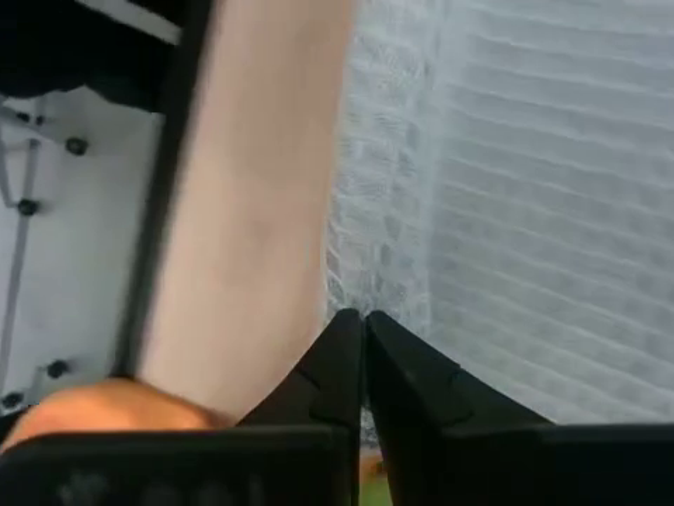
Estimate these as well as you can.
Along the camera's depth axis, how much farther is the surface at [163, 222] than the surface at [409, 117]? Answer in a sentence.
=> Seen from the camera, the surface at [163, 222] lies further off than the surface at [409, 117] by about 5.5 centimetres.
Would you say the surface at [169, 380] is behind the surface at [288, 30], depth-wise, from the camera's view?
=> Yes
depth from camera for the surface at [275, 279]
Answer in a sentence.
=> The camera sees the surface at [275, 279] at a depth of 16.4 centimetres.
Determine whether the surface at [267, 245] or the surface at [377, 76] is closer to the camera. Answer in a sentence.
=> Of the two, the surface at [267, 245] and the surface at [377, 76], the one nearest the camera is the surface at [377, 76].
